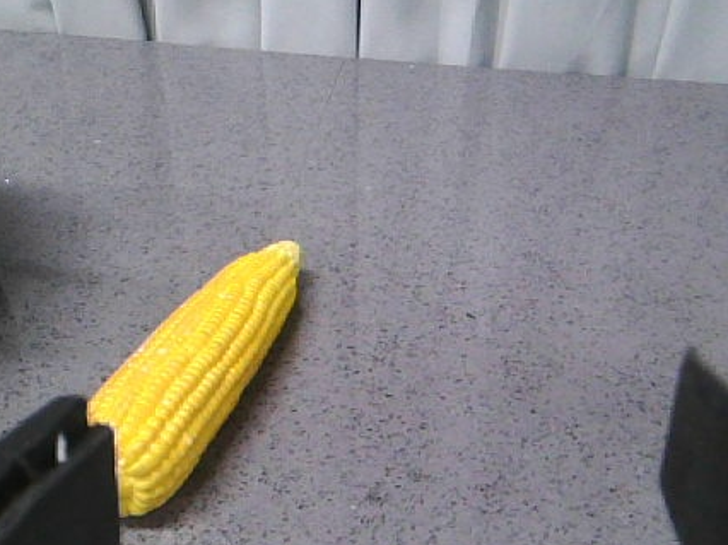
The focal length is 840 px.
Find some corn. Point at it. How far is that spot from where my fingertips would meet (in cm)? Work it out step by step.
Where the fingertips would meet: pixel (390, 450), depth ~ 11.7 cm
Corn: pixel (175, 392), depth ~ 35.0 cm
Ahead = object depth - fingertip depth = 35.0 - 11.7 = 23.3 cm
Right of the fingertips ~ -8.3 cm
Down from the fingertips ~ 4.0 cm
Straight-line distance = sqrt(ahead**2 + right**2 + down**2) = sqrt(23.3**2 + (-8.3)**2 + 4.0**2) = 25.1 cm
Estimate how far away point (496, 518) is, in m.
0.356
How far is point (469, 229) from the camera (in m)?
0.542
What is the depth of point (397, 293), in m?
0.484
